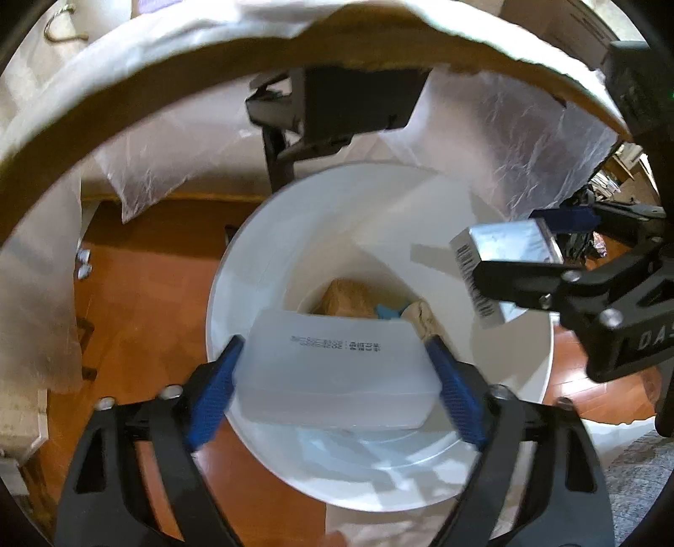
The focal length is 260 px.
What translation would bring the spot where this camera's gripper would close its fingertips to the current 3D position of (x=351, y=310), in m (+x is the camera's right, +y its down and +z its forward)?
(0.021, 0.010, 0.198)

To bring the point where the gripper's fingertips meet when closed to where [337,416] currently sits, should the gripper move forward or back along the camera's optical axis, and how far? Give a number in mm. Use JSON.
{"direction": "back", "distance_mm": 49}

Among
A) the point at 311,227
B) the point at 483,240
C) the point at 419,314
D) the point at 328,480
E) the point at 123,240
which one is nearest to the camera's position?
the point at 483,240

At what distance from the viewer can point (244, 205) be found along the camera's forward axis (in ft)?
3.190

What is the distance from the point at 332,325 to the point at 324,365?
24mm

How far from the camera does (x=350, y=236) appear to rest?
0.279 metres

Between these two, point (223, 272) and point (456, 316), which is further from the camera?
point (456, 316)

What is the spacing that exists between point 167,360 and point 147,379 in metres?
0.126

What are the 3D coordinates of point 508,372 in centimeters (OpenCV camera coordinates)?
(16.2, 9.0, 19.1)

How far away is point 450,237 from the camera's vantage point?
0.243 meters

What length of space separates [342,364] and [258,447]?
8.5 cm

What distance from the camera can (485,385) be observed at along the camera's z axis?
0.072 m

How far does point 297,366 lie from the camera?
90 mm

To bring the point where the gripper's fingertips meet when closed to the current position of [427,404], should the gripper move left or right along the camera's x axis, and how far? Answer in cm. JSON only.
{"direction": "right", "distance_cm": 3.4}

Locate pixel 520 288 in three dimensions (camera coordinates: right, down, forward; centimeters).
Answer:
(6.8, 0.5, 7.8)

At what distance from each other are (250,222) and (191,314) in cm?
82.9

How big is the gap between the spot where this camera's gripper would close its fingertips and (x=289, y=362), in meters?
0.043

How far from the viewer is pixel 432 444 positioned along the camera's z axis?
0.183 m

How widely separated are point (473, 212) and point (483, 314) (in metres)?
0.151

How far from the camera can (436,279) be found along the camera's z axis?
0.969 feet

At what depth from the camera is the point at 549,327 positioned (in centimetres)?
16.3

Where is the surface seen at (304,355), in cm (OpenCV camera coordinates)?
(-1.2, 3.1, 9.6)

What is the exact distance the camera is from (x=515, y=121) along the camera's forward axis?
30.5cm

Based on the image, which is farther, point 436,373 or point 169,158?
point 169,158

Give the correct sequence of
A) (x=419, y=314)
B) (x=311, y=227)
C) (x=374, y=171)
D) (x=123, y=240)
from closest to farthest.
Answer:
(x=374, y=171), (x=311, y=227), (x=419, y=314), (x=123, y=240)

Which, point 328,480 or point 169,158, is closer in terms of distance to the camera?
point 328,480

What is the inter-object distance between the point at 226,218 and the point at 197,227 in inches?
5.28
